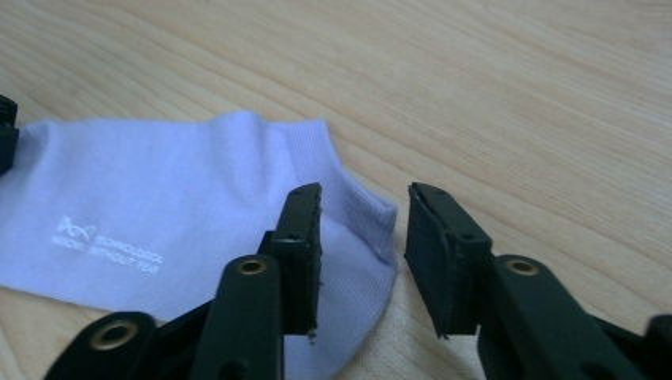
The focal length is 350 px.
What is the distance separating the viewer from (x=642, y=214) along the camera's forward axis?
11.4 cm

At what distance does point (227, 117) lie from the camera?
0.452ft

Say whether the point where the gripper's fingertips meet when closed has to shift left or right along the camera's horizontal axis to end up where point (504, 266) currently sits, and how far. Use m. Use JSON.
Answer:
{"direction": "right", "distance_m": 0.025}

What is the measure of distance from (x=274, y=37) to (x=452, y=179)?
0.123 meters

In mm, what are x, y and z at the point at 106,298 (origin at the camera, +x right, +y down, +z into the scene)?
(-65, 31, 98)

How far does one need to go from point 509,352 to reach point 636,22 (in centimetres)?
18.3

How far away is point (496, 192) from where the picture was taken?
124mm

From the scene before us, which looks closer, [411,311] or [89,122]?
[411,311]

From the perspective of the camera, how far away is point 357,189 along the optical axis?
0.348 feet

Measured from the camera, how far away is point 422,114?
14.6 cm

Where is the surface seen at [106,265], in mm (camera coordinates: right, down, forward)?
(-69, 23, 104)

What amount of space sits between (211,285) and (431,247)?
60 mm

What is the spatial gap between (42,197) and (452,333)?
0.468 feet

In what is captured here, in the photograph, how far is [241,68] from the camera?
0.572 feet

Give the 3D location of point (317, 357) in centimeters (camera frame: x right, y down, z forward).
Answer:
(-0.4, 4.3, 8.7)

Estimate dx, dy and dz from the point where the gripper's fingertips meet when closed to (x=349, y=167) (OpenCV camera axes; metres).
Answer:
(-0.003, -0.015, 0.024)

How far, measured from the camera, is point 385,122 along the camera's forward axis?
146mm

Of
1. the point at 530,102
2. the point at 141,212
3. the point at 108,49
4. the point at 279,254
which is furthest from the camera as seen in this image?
the point at 108,49

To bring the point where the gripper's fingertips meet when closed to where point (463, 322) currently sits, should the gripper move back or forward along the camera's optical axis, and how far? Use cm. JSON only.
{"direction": "back", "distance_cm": 3.7}

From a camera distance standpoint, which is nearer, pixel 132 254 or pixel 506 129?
pixel 132 254

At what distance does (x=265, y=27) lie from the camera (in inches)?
7.51

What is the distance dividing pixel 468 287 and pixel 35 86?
0.769 ft

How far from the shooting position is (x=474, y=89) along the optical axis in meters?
0.151

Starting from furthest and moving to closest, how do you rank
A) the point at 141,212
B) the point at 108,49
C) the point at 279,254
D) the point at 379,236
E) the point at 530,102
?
the point at 108,49, the point at 530,102, the point at 141,212, the point at 379,236, the point at 279,254

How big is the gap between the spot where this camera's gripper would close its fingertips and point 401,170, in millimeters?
30

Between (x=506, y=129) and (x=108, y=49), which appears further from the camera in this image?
(x=108, y=49)

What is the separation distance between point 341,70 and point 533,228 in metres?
0.108
